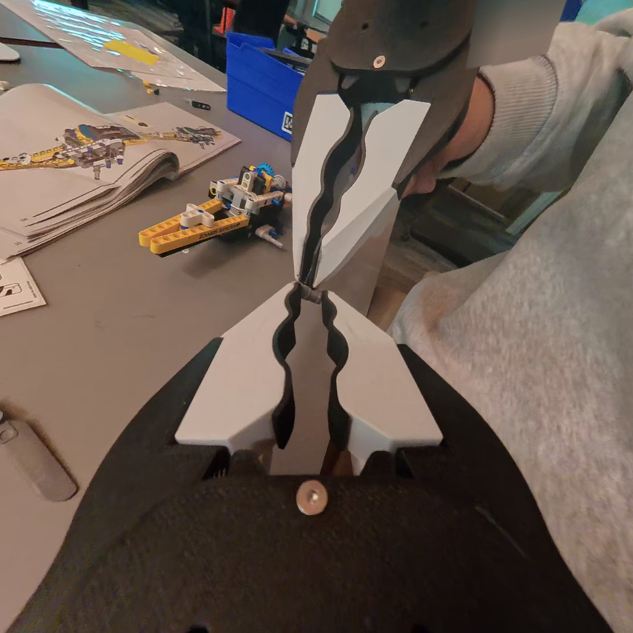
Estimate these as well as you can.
**In this picture, how far from the camera is the spot at 571,516? Round it. Say it as you would aloud.**
eleven centimetres

**Depth to the spot at 394,283, please. Round it. Say it as you would aloud.**
one hundred sixty-six centimetres

**Check: the spot at 134,319 nearer than 40 centimetres to camera? (Y/N)**
Y

**Depth to the spot at 196,71, please. Round it. Say it as you would aloud.**
fifty-seven centimetres

**Of the spot at 238,439 and the spot at 89,63, which has the smaller depth?**
the spot at 238,439

